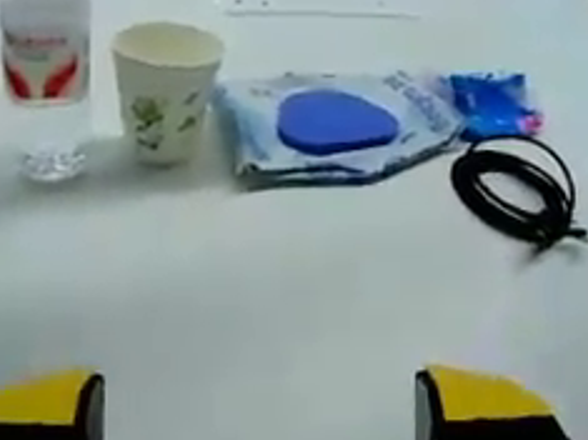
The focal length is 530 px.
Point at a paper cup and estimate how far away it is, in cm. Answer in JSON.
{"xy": [166, 88], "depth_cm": 31.7}
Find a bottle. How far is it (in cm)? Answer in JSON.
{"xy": [46, 36], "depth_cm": 26.5}
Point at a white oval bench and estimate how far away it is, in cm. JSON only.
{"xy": [271, 298], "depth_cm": 28.1}
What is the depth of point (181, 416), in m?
0.214
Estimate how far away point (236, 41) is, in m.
0.544
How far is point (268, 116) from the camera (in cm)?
41.1
